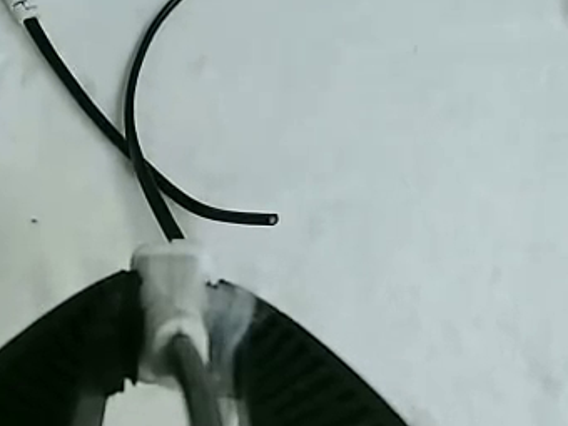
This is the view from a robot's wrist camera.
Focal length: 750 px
more distant: the spot at pixel (76,218) or the spot at pixel (512,127) - the spot at pixel (512,127)
Distance (the spot at pixel (256,201), the spot at pixel (565,339)) - 12 centimeters
measured depth of the spot at pixel (421,231) - 28 centimeters
camera range to the spot at pixel (281,146) - 28 centimeters
camera range to the spot at pixel (500,226) - 29 centimeters
measured distance the spot at pixel (281,146) to the spot at pixel (500,226) - 9 centimeters
